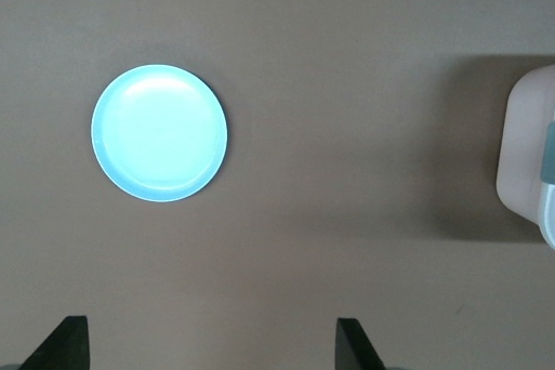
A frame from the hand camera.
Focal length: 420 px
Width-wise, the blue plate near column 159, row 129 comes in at 18.5 cm.
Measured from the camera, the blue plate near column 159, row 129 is 57.9 cm away.
